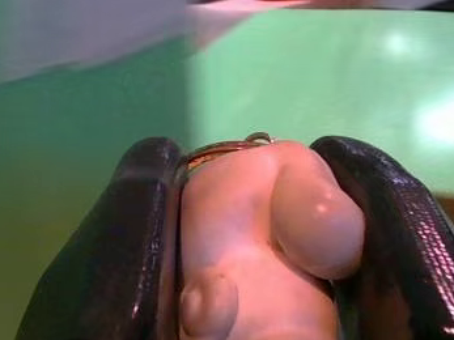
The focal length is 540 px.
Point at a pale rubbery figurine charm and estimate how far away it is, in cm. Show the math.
Location: (271, 229)
Opposite edges: (182, 270), (346, 276)
Size in the image = sqrt((346 - 182)**2 + (276 - 270)**2) = 164 px
Actual size ~ 2.2 cm
Depth = focal length * actual size / size in the image = 540 * 2.2 / 164 = 7.2 cm
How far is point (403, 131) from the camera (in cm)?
35.7
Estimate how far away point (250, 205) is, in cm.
7.8
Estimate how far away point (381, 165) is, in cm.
7.9
